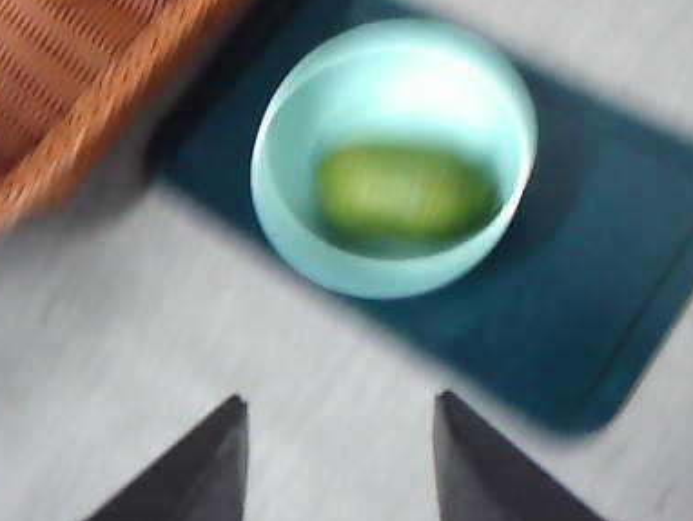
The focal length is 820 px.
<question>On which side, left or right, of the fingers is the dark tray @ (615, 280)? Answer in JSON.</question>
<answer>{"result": "right"}</answer>
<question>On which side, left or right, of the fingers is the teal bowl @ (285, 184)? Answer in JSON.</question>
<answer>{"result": "left"}</answer>
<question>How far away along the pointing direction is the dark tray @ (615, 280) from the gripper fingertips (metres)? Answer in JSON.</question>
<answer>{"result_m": 0.23}</answer>
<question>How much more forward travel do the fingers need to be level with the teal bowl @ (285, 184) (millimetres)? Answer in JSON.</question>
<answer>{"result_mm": 250}</answer>
